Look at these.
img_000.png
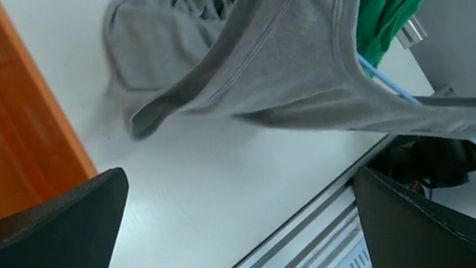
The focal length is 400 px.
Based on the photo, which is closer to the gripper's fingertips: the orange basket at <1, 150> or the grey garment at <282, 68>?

the grey garment

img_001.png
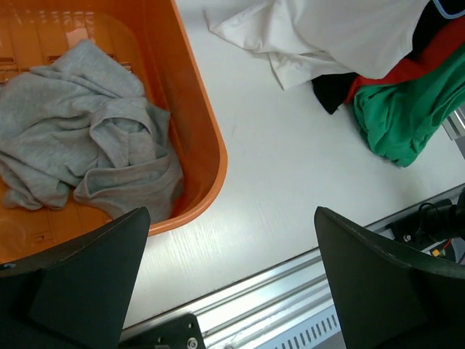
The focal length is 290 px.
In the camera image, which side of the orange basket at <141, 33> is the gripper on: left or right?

right

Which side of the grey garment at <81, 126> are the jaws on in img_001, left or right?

right

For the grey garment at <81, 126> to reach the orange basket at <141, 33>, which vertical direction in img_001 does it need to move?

up

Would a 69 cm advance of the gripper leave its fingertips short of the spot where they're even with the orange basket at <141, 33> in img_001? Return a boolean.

false

